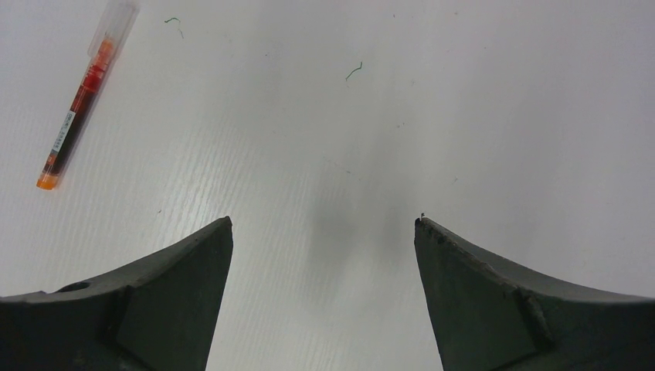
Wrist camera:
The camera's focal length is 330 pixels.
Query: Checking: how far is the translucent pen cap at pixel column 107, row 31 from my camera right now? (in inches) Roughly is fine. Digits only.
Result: 9
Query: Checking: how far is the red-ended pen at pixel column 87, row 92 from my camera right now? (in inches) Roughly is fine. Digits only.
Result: 9
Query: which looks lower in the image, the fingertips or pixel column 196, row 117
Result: the fingertips
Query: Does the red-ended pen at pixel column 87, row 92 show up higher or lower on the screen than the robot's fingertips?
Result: higher
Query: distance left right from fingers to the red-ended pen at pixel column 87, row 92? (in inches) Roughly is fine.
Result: 6 left
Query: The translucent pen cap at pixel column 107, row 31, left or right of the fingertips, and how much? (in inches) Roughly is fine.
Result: 6 left
